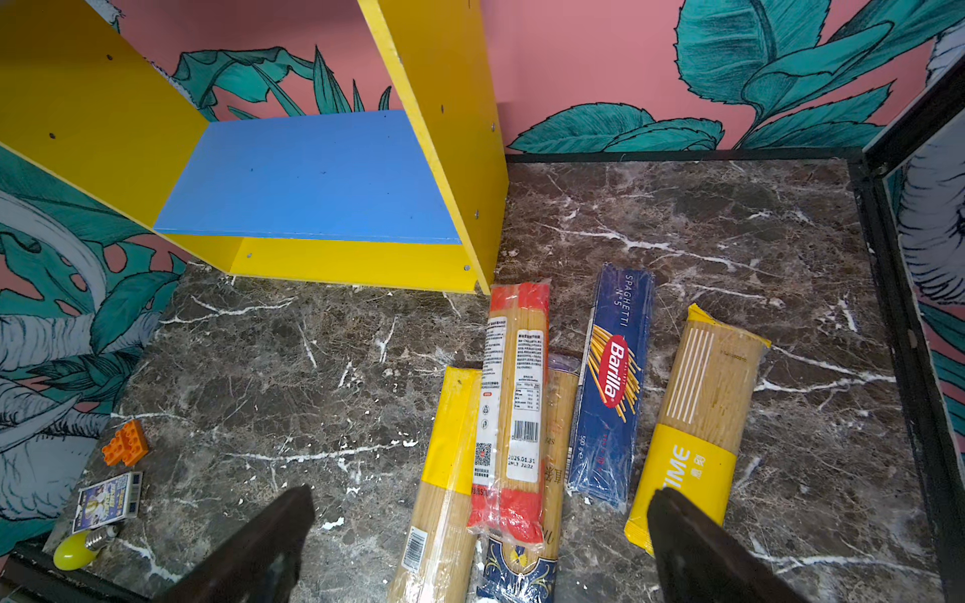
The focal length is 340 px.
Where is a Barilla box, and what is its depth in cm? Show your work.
Pixel: (618, 333)
Opposite edges: (595, 497), (626, 270)
Size in pixels = sqrt((626 - 595)^2 + (497 - 270)^2) = 229 px
True size: about 25.9 cm
Distance from the camera = focal length * true size / size in pixels = 340 * 25.9 / 229 = 38.5 cm
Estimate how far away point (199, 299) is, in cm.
63.7
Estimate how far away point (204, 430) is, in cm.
53.3
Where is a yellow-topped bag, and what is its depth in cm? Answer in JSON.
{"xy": [691, 457], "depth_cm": 36.4}
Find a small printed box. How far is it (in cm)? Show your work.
Pixel: (108, 501)
Opposite edges: (101, 481), (113, 522)
Size in pixels = sqrt((113 - 101)^2 + (522 - 481)^2) = 43 px
True size: about 6.4 cm
Distance from the camera = focal length * true size / size in pixels = 340 * 6.4 / 43 = 50.6 cm
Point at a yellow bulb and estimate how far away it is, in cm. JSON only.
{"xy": [78, 558], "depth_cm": 46.9}
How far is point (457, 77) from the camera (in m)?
0.310
